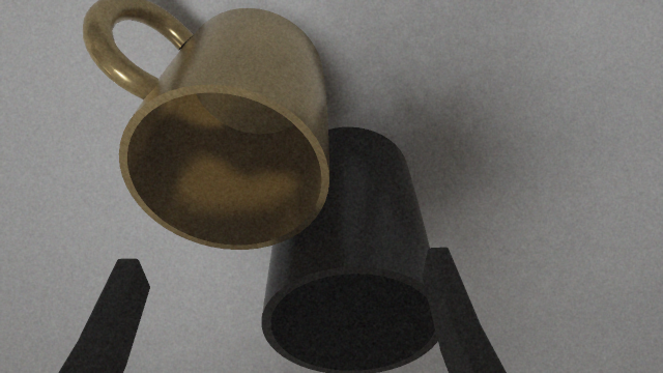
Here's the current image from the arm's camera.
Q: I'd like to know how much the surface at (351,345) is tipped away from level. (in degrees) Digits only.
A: 90
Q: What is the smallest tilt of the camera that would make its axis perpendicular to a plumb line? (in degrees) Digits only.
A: 51
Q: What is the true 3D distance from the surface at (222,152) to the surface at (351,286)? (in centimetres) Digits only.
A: 10.7
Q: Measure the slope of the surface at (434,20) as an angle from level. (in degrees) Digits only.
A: 0
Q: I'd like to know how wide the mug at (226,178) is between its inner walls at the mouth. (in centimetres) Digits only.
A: 7.4
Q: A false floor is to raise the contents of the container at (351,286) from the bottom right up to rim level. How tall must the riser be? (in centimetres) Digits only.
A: 10.3
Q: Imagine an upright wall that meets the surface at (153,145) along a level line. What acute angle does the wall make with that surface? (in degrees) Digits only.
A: 1
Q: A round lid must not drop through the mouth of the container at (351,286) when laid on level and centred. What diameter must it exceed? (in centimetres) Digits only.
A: 7.4
